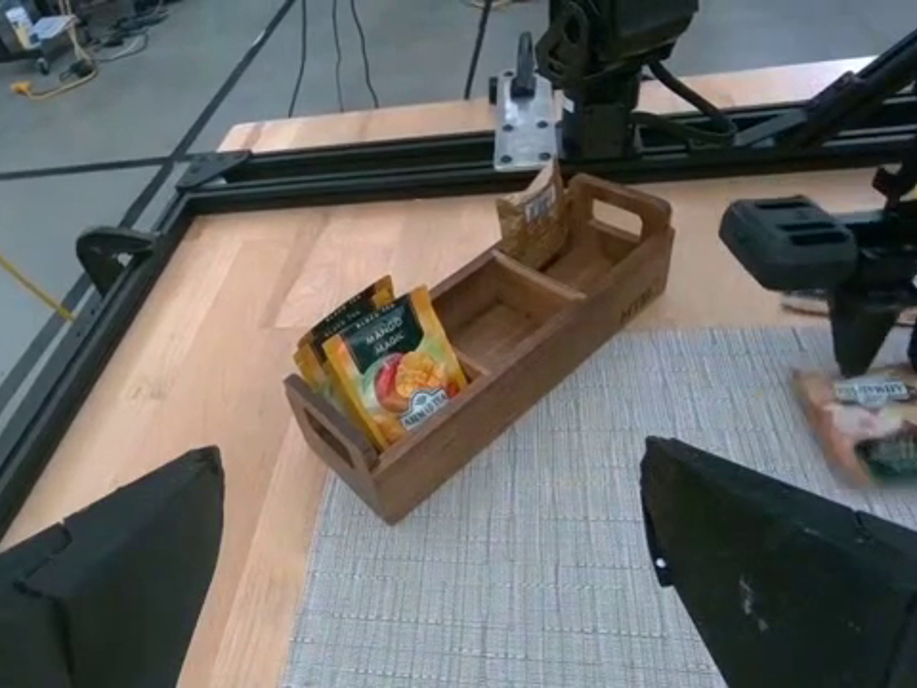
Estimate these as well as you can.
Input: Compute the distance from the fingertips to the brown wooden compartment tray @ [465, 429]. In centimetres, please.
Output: About 22.1 cm
